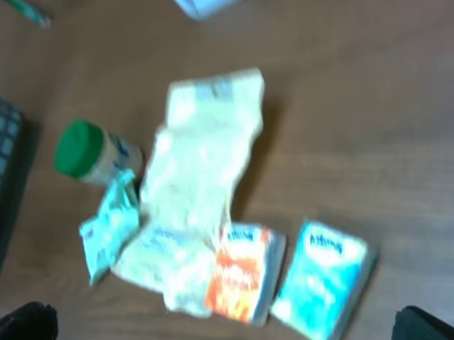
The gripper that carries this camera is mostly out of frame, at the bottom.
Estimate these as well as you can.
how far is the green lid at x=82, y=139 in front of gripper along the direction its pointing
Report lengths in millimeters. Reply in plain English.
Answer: The remaining forward travel before the fingers are even with the green lid at x=82, y=139 is 319 millimeters.
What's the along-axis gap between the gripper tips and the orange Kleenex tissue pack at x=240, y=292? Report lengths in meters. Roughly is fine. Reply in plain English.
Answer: The fingertips would come level with the orange Kleenex tissue pack at x=240, y=292 after a forward move of 0.16 meters.
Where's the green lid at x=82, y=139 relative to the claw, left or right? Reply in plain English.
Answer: In the photo, the green lid at x=82, y=139 is found to the left of the gripper.
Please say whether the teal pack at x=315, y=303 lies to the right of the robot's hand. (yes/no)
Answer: yes
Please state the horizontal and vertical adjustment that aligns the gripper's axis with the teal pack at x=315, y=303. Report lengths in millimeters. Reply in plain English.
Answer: To center the teal pack at x=315, y=303 on the tool axis, the gripper moves 56 millimeters right and 105 millimeters down.
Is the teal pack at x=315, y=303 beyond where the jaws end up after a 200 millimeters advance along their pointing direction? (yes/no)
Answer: no
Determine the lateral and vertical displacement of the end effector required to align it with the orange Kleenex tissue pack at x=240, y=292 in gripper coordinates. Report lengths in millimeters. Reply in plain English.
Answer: The sideways and vertical offset from the gripper's axis to the orange Kleenex tissue pack at x=240, y=292 is 6 millimeters right and 127 millimeters down.
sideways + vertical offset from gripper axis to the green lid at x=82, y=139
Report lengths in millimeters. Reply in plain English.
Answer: The sideways and vertical offset from the gripper's axis to the green lid at x=82, y=139 is 165 millimeters left and 49 millimeters down.
